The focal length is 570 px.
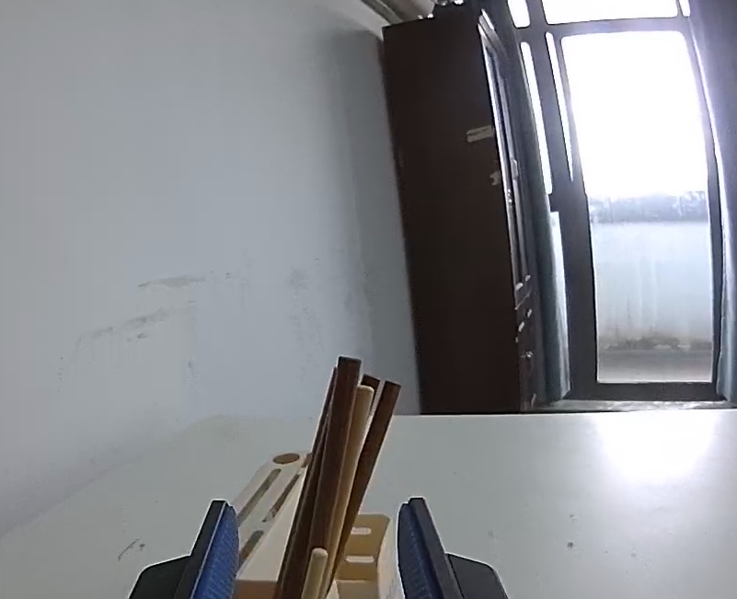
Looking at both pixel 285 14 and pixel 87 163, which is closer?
pixel 87 163

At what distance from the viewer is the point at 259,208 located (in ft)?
4.466

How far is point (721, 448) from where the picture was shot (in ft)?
1.871

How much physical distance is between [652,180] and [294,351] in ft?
7.917

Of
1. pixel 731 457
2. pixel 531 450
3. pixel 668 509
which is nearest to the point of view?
pixel 668 509

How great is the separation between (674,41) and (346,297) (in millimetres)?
2523

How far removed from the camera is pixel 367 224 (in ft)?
6.398

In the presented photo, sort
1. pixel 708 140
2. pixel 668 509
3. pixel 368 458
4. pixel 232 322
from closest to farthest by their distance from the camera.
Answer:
pixel 368 458 < pixel 668 509 < pixel 232 322 < pixel 708 140

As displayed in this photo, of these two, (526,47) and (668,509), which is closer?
(668,509)

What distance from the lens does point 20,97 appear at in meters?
0.739

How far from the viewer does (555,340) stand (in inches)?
118.43

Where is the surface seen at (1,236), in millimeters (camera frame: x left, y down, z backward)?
(532, -112, -704)

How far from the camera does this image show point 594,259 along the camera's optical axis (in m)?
3.063

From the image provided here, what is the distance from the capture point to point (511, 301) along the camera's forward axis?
214.9cm

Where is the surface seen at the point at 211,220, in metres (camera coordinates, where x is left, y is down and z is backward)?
(0.335, -0.177, -1.185)

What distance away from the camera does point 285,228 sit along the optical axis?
1.472 m

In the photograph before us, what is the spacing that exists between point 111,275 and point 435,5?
2.336 meters

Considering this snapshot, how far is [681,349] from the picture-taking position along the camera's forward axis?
2.904 metres

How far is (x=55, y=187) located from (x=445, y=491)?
743 millimetres

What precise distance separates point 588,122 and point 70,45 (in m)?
2.827

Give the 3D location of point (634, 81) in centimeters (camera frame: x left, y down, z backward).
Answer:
(-150.6, -128.5, -280.8)

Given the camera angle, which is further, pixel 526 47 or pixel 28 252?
pixel 526 47

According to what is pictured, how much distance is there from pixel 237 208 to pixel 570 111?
2426 mm
